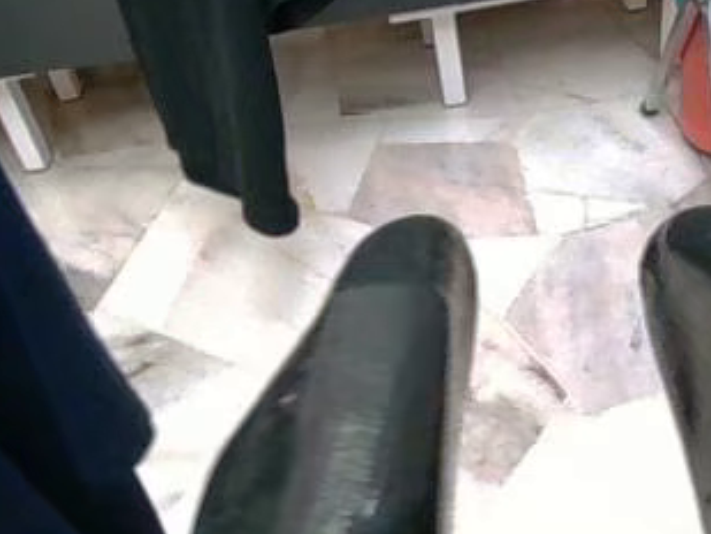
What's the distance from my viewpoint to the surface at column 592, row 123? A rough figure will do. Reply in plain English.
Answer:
The surface at column 592, row 123 lies at roughly 51 in from the camera.
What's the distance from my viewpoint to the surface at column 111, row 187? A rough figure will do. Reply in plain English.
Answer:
The surface at column 111, row 187 lies at roughly 55 in from the camera.
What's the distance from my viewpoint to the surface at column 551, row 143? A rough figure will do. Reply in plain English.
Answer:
The surface at column 551, row 143 lies at roughly 50 in from the camera.
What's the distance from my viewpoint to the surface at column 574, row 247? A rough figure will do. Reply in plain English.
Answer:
The surface at column 574, row 247 lies at roughly 44 in from the camera.
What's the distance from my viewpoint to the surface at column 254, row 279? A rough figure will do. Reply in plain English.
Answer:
The surface at column 254, row 279 lies at roughly 47 in from the camera.
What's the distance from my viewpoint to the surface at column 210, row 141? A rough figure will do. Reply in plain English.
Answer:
The surface at column 210, row 141 lies at roughly 42 in from the camera.
